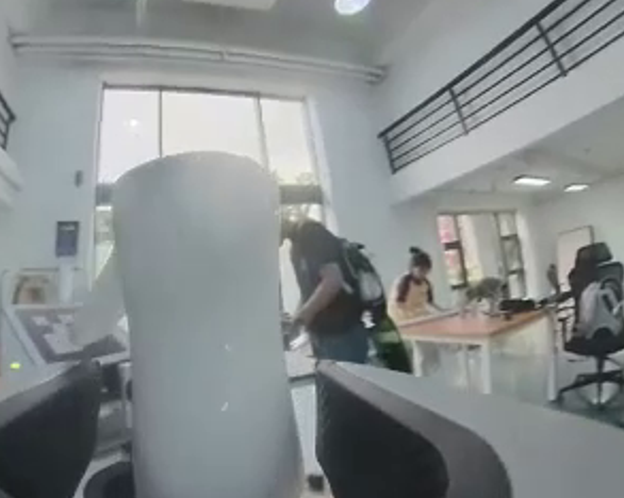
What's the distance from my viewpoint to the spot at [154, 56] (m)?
About 4.829 metres from the camera.
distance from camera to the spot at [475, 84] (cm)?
It's roughly 522.1 centimetres from the lens.
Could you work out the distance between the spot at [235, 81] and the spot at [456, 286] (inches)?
About 272.1 inches, straight-line.
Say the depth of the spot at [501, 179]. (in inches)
The camera is 266.6 inches from the spot at [501, 179].
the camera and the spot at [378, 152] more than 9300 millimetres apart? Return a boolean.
false
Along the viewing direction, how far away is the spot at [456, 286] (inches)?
The camera is 314.5 inches from the spot at [456, 286].
